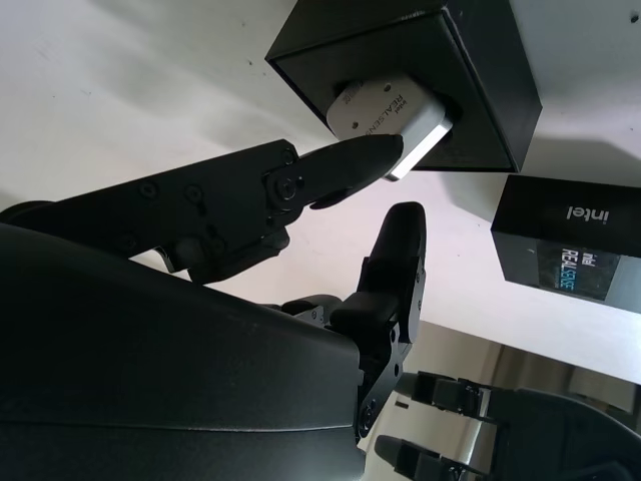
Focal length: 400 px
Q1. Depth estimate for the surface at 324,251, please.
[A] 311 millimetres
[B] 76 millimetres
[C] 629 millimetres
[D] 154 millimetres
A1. [C] 629 millimetres

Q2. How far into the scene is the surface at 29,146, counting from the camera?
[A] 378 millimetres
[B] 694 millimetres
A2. [B] 694 millimetres

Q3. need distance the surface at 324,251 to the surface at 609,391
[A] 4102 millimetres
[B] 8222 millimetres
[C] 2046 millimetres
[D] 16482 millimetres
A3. [C] 2046 millimetres

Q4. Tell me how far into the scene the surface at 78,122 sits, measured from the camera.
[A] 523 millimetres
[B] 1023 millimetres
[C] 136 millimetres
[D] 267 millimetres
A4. [A] 523 millimetres

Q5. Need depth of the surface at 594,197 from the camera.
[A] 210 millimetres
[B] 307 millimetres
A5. [A] 210 millimetres

